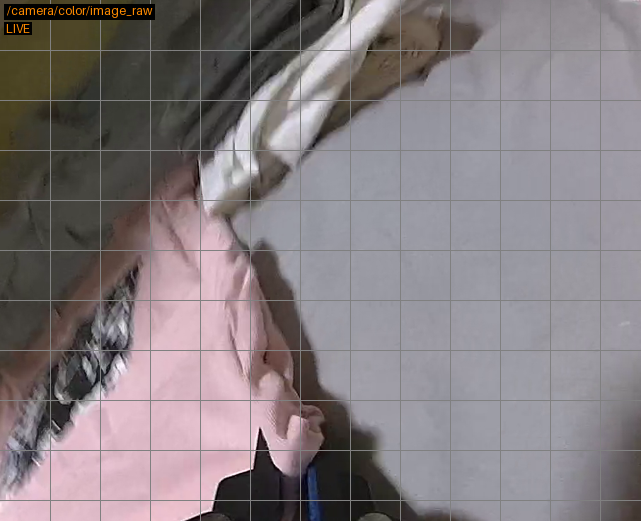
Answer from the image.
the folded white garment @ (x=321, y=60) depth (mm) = 236
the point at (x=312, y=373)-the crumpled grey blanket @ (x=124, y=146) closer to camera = point at (x=312, y=373)
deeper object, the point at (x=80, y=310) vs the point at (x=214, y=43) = point at (x=80, y=310)
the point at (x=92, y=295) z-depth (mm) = 435
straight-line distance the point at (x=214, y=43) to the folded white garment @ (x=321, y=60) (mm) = 81
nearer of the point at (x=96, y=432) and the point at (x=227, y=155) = point at (x=96, y=432)
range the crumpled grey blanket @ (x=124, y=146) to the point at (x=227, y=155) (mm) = 336
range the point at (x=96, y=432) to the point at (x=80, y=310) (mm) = 263
